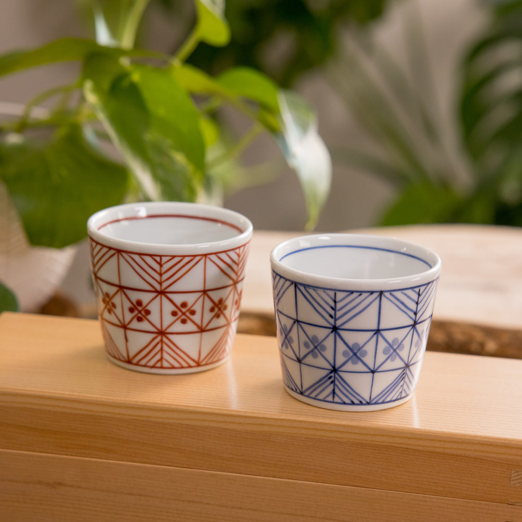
Question: Report the depth value at the cup base near column 346, row 406. Measure in metres. Number only.
Answer: 0.432

Question: quick q: the cup rim near column 356, row 242 under 0.2 m from the cam? Yes or no?
Answer: No

Question: For this photo, is the point at column 116, row 264 or the green leaf near column 149, row 125 closer to the camera?
Answer: point at column 116, row 264

Question: Depth to the point at column 343, row 320, please. Measure in metres. Number only.
Answer: 0.411

Question: depth of the red patterned cup near column 168, row 283
Measure in metres. Number only.
Answer: 0.440

Question: I need the actual distance from the point at column 116, row 264 to the red patterned cup near column 168, row 283, not the on-screen one. Measure in metres. Number only.
Answer: 0.027

Question: What is the distance between the cup base near column 346, row 406 and the cup rim near column 356, row 242, measured point to point (metres)? Number only.
Answer: 0.084

Question: Find the distance between the ceramic cup near column 352, row 318 and the camera. Measure in metres. Number only.
Answer: 0.410

